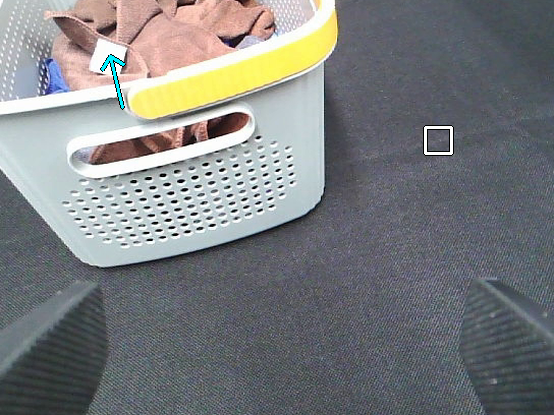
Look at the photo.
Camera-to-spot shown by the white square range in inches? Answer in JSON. {"result_in": 19.2}
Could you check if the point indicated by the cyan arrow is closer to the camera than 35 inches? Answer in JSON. {"result": true}
